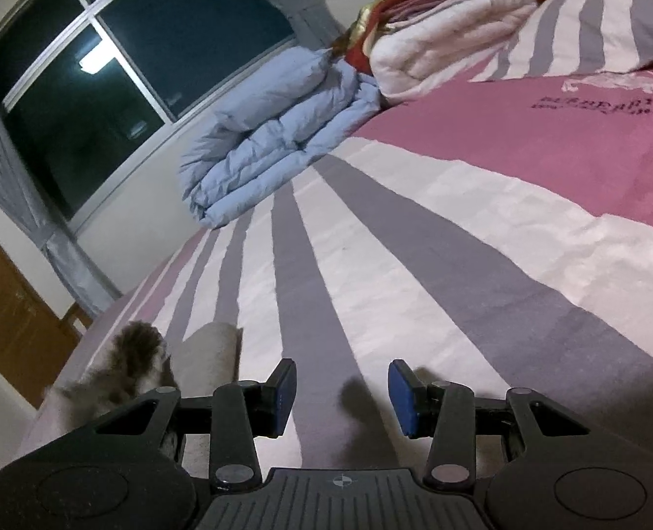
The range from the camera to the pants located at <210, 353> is 29.0 cm.
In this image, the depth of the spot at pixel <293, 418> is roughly 19.5 cm.
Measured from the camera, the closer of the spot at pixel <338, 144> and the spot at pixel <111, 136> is the spot at pixel <338, 144>.
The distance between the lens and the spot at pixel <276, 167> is 82.7 cm.
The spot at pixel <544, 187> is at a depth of 21.4 cm.
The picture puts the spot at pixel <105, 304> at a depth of 160.8 cm.
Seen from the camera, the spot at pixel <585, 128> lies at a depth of 23.9 cm.
